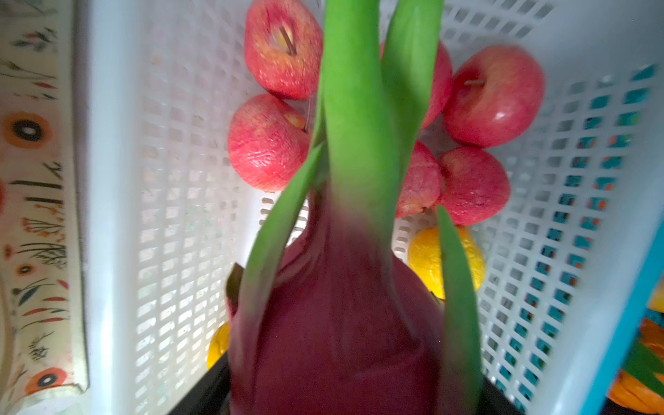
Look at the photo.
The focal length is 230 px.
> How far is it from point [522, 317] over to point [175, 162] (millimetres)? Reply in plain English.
Roughly 236 mm.
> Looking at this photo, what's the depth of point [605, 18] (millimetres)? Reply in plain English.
Roughly 125 mm.
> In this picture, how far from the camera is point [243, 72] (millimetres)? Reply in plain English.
Close to 167 mm.
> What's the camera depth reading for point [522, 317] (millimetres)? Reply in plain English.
Somewhere near 157 mm.
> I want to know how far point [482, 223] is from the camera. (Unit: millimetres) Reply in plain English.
Depth: 189 mm.
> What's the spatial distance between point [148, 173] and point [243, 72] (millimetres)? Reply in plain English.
roughly 95 mm
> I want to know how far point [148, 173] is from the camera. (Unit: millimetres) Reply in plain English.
Roughly 119 mm.
